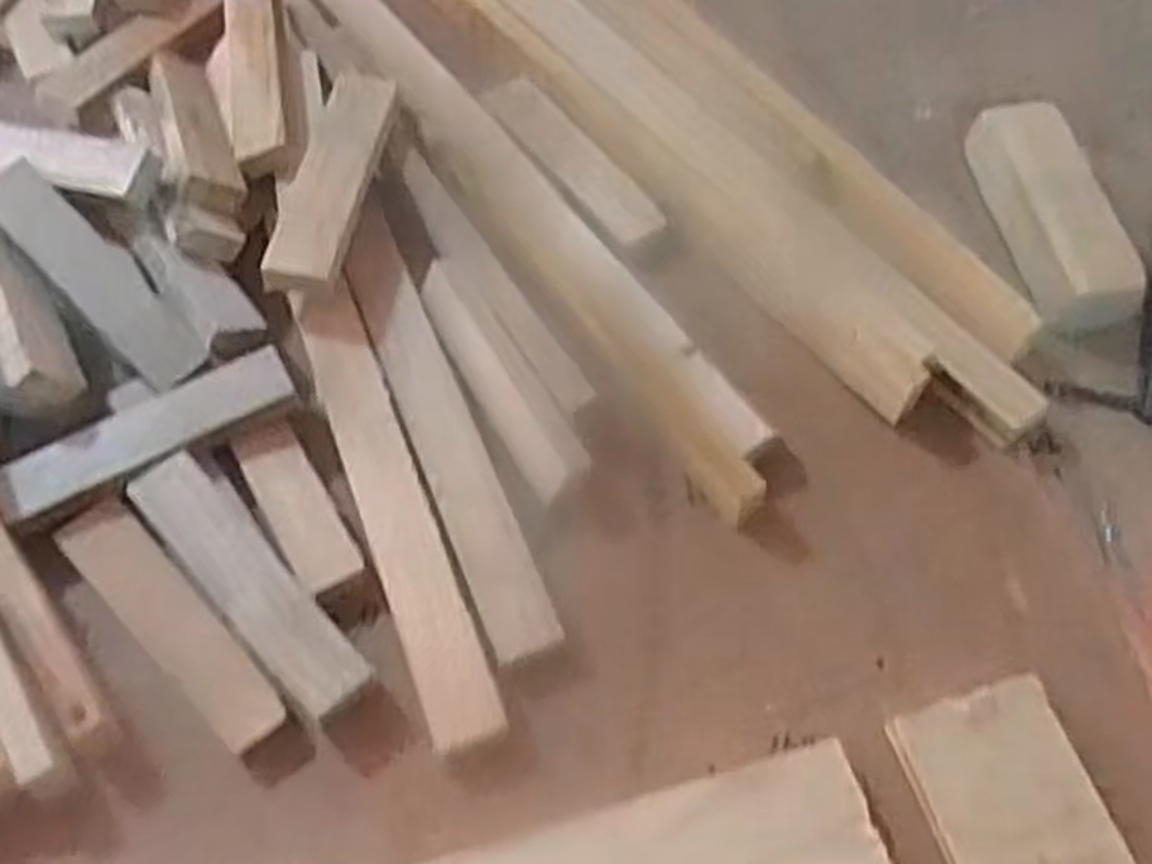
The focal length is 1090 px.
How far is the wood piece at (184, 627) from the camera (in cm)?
55.0
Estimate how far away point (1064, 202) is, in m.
0.662
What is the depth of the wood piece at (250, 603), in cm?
54.5
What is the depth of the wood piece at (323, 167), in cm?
64.6
